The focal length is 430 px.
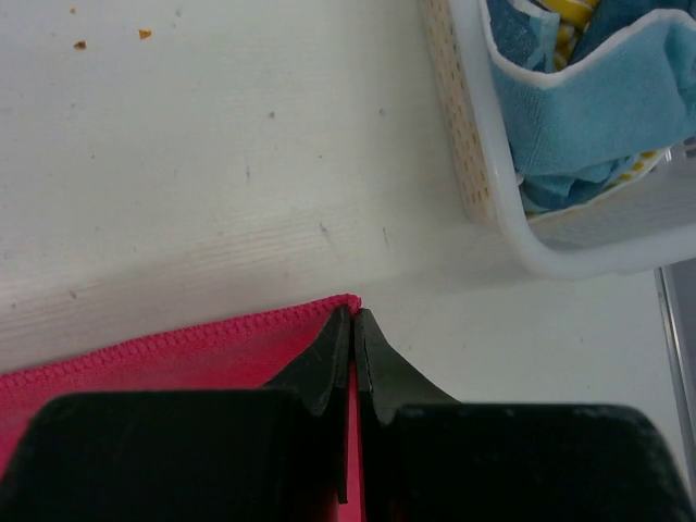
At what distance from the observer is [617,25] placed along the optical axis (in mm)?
243

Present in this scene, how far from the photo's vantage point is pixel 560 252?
0.207 meters

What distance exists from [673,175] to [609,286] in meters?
0.104

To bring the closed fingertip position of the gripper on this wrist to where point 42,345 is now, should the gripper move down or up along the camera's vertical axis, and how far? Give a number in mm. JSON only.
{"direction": "down", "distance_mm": 26}

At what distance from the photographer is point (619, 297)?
0.339 m

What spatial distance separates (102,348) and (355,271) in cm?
15.9

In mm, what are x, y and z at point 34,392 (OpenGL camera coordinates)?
(-176, -68, -231)

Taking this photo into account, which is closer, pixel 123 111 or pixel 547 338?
pixel 123 111

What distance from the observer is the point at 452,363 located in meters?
0.303

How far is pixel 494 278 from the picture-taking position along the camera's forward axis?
31.2 cm

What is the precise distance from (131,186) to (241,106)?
0.275ft

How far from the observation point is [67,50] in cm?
24.6

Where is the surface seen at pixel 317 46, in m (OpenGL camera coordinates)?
(-0.026, 0.147, -0.282)

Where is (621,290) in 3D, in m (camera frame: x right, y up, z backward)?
(0.212, -0.018, -0.340)

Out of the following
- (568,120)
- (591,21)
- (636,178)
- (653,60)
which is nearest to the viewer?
(568,120)

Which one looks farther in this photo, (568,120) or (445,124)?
(445,124)

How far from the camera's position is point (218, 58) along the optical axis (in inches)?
10.50

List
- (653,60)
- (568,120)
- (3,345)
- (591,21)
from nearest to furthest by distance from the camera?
1. (568,120)
2. (653,60)
3. (3,345)
4. (591,21)

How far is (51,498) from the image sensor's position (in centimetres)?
2.9

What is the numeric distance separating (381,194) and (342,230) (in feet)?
0.121

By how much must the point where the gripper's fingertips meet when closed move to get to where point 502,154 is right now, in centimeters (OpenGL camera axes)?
(6.9, 7.0, -4.8)

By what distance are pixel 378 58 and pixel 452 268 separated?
0.506ft

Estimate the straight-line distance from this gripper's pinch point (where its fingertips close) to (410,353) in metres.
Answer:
0.156

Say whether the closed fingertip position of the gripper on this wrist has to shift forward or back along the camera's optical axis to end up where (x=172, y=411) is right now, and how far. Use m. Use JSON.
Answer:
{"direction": "back", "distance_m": 0.116}

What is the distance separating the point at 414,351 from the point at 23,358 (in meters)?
0.235

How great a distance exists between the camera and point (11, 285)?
9.35 inches

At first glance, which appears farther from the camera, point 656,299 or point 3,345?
point 656,299
